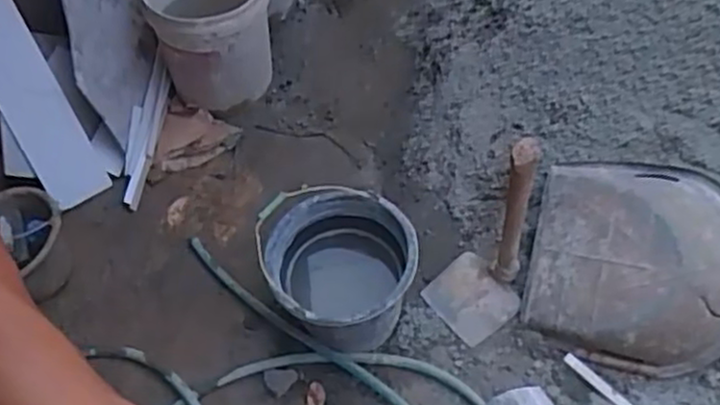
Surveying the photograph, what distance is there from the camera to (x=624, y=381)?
142.0 centimetres

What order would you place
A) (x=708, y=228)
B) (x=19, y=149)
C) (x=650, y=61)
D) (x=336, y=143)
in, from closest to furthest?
(x=708, y=228) < (x=650, y=61) < (x=19, y=149) < (x=336, y=143)

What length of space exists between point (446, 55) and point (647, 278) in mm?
738

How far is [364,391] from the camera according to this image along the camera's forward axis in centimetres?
143.0

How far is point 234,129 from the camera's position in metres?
1.810

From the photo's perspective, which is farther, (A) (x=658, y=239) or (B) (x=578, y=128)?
(B) (x=578, y=128)

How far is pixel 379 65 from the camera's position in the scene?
189.8 cm

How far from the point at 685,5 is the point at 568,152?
0.353 meters

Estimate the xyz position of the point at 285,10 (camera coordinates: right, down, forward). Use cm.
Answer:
(-21.3, -54.1, 198.5)

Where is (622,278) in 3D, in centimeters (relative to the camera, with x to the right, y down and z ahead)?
(48.1, 14.0, 134.1)

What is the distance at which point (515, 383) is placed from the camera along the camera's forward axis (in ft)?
4.704

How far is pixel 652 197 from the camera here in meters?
1.344

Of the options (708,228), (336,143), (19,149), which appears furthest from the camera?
(336,143)

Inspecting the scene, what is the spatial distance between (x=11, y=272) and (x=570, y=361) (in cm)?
124.5

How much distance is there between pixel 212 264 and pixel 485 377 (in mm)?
643

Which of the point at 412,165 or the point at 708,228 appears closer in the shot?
the point at 708,228

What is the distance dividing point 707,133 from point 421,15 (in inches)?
30.68

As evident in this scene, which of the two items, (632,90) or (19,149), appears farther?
(19,149)

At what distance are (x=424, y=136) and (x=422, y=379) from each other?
591mm

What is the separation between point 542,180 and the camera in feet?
5.033

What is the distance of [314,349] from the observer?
1.473 metres

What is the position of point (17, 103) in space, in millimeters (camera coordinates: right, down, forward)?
(-794, -229, 1602)

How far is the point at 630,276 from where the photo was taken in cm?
133.0
